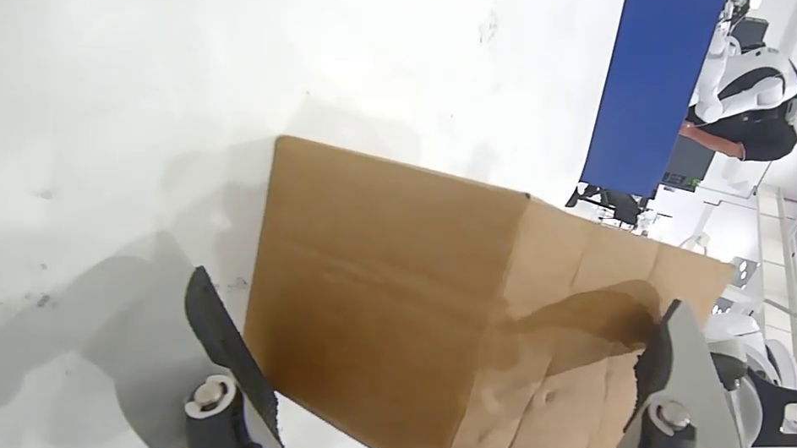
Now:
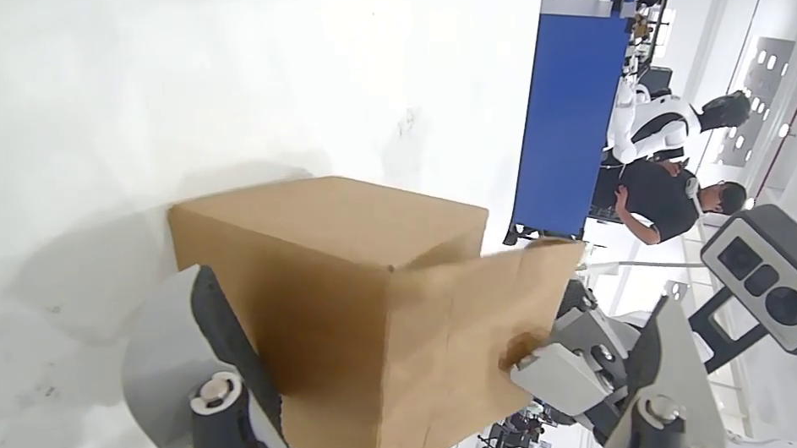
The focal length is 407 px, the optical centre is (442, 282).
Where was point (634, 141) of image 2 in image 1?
[721, 98]
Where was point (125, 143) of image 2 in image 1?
out of view
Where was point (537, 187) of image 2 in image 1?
[610, 142]
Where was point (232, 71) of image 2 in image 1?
out of view
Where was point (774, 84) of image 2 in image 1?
out of view
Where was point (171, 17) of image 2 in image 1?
out of view
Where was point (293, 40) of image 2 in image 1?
out of view
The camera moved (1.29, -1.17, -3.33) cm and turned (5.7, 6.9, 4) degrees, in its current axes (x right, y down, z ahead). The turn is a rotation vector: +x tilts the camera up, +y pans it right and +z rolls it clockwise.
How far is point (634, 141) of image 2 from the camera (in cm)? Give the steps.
In image 1: (721, 98)
Lens distortion: too large to triangulate
Depth ≈ 216.8 cm
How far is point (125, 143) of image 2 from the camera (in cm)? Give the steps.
In image 1: out of view, so can't triangulate
Depth ≈ 10.6 cm
